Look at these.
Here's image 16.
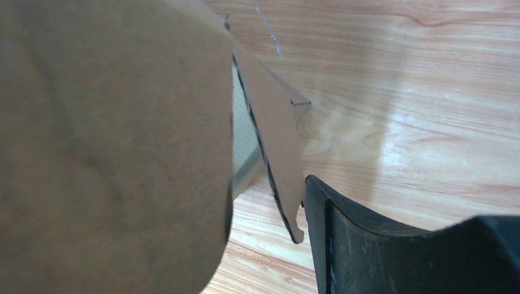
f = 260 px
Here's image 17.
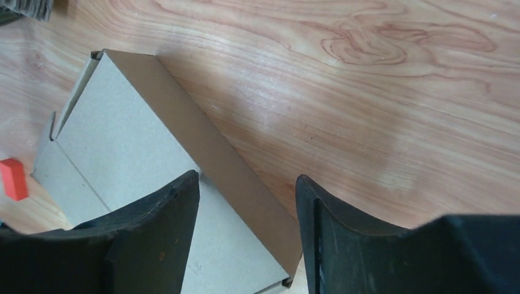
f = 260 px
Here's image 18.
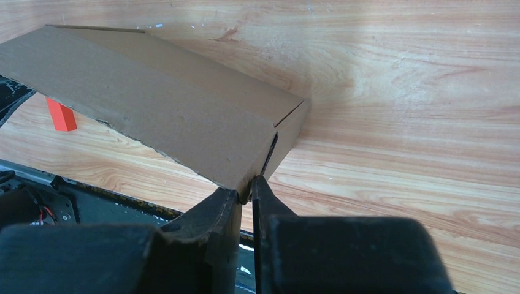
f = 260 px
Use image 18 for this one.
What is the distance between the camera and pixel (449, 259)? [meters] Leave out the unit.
0.223

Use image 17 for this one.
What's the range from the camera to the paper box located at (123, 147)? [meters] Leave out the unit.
0.168

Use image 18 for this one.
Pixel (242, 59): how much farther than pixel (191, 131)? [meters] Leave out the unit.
0.095

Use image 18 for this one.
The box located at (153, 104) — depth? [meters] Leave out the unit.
0.145

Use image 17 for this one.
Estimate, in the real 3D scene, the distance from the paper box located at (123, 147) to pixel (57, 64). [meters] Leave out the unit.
0.153

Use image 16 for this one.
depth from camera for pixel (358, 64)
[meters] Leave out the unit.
0.165

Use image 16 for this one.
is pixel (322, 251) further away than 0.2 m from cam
Nope

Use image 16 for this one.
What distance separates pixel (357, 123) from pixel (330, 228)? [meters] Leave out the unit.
0.098

